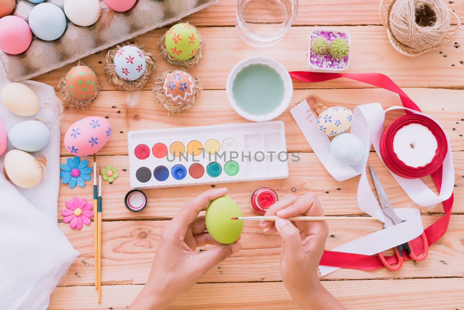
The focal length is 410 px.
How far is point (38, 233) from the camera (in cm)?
52.4
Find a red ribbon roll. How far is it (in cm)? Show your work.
Position in the image: (399, 163)
Edges: (380, 150), (447, 144)
Apparent size = √((447 − 380)² + (150 − 144)²) = 67 px
True size ≈ 9.3 cm
Depth = focal length × true size / apparent size = 410 × 9.3 / 67 = 56.9 cm
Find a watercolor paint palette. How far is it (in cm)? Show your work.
Position in the image: (207, 155)
Edges: (129, 161), (286, 148)
Apparent size = √((286 − 129)² + (161 − 148)²) = 158 px
True size ≈ 21.7 cm
Depth = focal length × true size / apparent size = 410 × 21.7 / 158 = 56.3 cm
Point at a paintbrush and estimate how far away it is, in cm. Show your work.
Position in the image: (307, 218)
Edges: (230, 218), (378, 218)
Apparent size = 378 − 230 = 148 px
True size ≈ 16.8 cm
Depth = focal length × true size / apparent size = 410 × 16.8 / 148 = 46.5 cm
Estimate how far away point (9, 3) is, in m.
0.507
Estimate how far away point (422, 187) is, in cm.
58.2
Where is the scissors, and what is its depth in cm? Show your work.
Position in the image: (392, 222)
Edges: (369, 164), (415, 260)
Apparent size = √((415 − 369)² + (260 − 164)²) = 106 px
True size ≈ 14.9 cm
Depth = focal length × true size / apparent size = 410 × 14.9 / 106 = 57.6 cm
